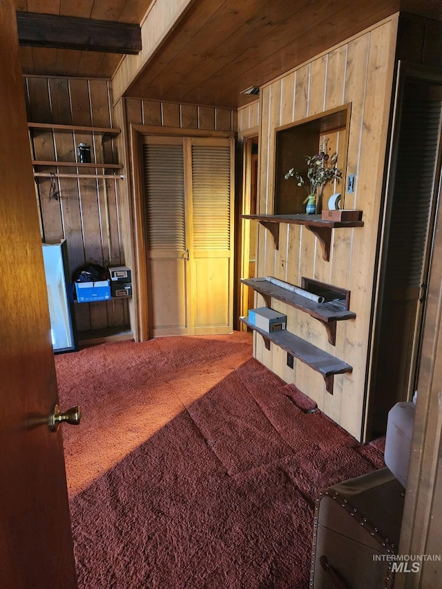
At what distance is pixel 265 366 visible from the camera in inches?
135

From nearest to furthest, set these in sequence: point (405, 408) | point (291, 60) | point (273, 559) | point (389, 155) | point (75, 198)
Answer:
point (405, 408), point (273, 559), point (389, 155), point (291, 60), point (75, 198)

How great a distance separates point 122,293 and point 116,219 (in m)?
0.83

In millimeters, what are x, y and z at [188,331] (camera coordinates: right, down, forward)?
(-355, 396, 4238)

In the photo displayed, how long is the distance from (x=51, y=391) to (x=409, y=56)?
2.17m

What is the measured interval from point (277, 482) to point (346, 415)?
2.25 feet

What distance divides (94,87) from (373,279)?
3294 millimetres

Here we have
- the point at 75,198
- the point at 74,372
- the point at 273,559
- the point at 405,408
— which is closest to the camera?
the point at 405,408

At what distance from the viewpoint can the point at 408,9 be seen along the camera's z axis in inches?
70.8

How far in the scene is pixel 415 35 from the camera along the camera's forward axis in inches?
75.2

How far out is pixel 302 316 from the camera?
2857 mm

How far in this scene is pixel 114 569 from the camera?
1557mm

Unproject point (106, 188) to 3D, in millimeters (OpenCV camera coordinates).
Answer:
(-1191, -1095, 4062)

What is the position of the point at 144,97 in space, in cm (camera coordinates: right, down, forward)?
(-69, -179, 355)

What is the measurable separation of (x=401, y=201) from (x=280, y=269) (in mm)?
1080

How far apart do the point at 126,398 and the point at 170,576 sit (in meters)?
1.52

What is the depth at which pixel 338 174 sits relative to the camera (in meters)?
2.45

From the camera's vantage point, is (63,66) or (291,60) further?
(63,66)

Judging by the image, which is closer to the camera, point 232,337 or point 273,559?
point 273,559

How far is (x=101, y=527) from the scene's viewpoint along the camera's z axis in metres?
1.76

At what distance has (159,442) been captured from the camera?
7.78 ft

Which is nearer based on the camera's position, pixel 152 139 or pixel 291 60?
pixel 291 60

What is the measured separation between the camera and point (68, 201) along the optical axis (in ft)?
12.9
